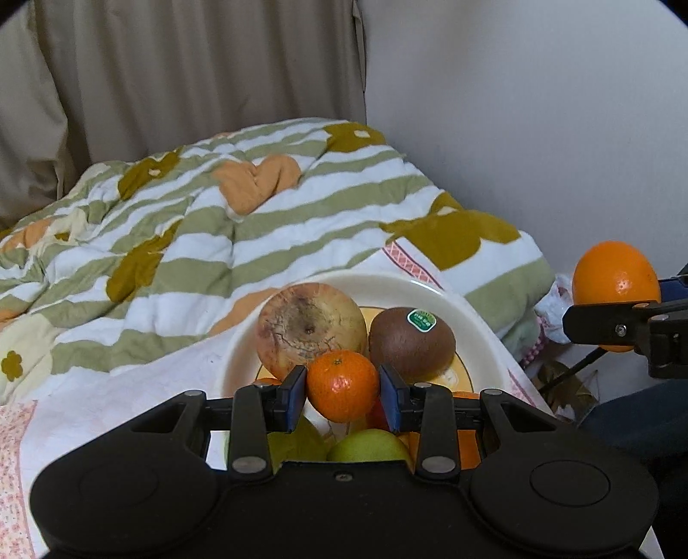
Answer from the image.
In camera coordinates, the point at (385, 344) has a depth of 0.214 metres.
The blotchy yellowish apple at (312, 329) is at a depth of 0.195 metres.
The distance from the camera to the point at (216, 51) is 0.818 metres.
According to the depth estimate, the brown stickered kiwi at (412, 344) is 0.211 metres from the camera.
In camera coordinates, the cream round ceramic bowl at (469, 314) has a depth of 0.235 metres.
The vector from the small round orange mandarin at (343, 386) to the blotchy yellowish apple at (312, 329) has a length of 0.066 metres.
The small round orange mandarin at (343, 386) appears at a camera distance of 0.135 metres.
